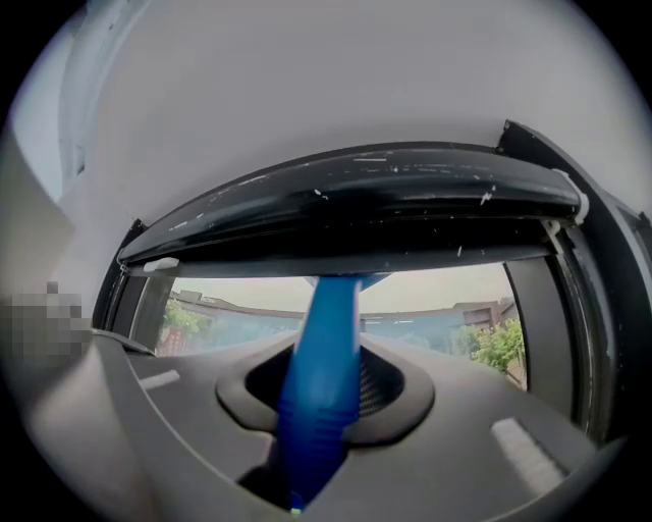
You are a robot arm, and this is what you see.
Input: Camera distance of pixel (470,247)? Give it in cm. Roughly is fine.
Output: Depth: 8 cm.
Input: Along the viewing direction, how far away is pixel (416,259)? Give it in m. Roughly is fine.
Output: 0.09 m from the camera.
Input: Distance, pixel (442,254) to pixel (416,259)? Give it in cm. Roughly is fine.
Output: My estimate is 2 cm.
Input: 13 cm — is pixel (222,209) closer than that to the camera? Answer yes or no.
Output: yes
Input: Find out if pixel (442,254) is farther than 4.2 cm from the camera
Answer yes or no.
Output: yes
